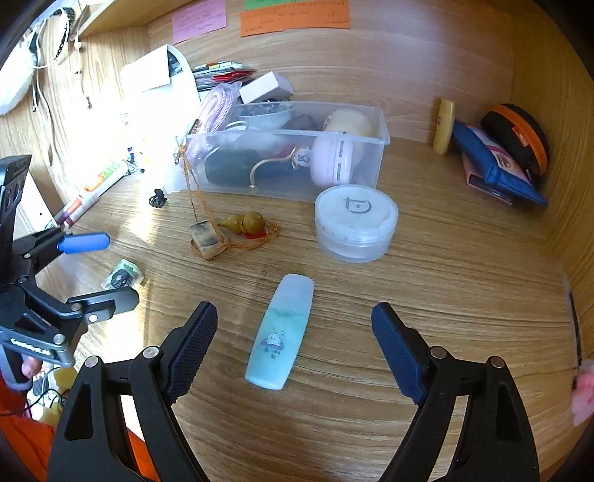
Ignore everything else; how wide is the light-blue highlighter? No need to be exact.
25mm.
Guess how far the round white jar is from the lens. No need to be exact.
156mm.
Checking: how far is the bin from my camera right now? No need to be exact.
161mm.
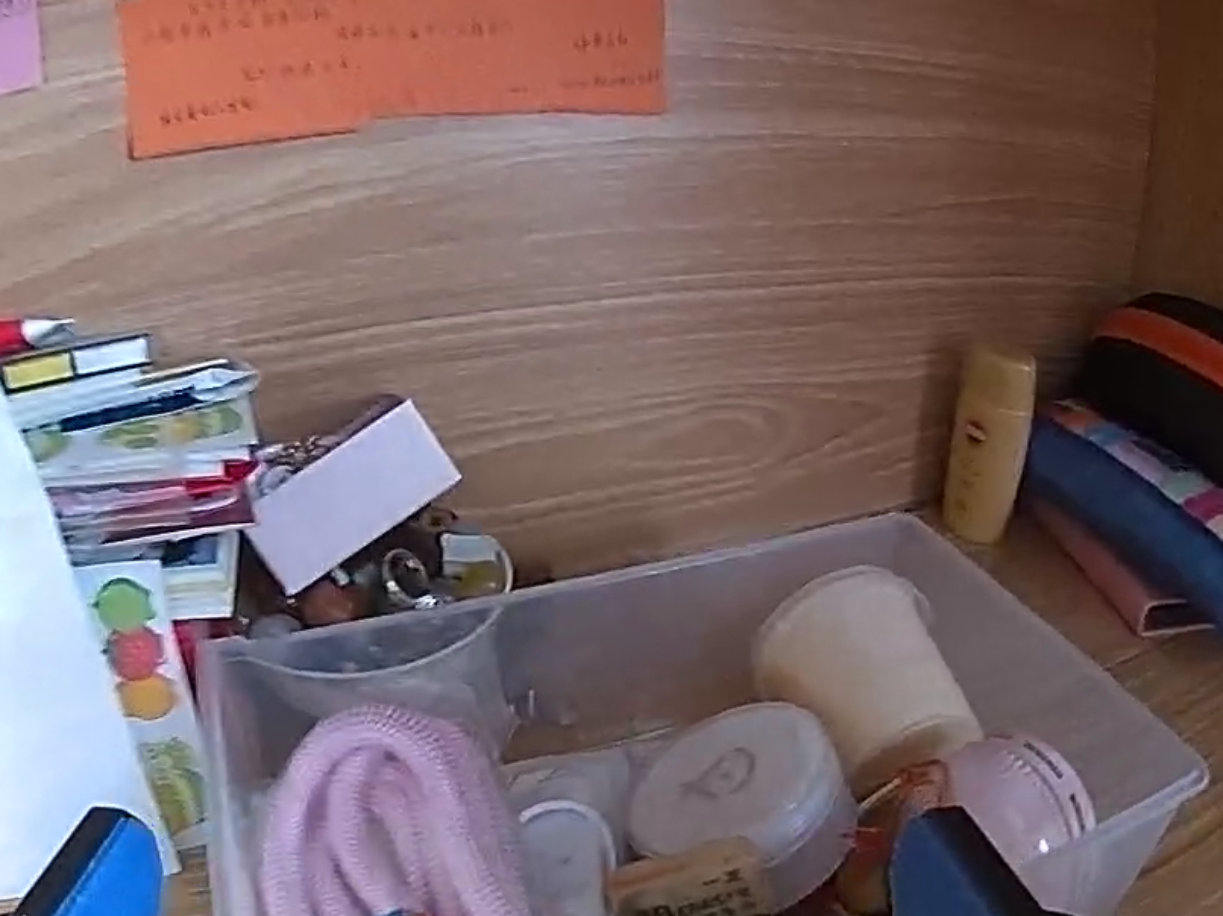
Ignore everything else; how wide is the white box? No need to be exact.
34mm.
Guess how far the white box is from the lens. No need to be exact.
307mm.
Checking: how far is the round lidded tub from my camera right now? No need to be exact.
252mm.
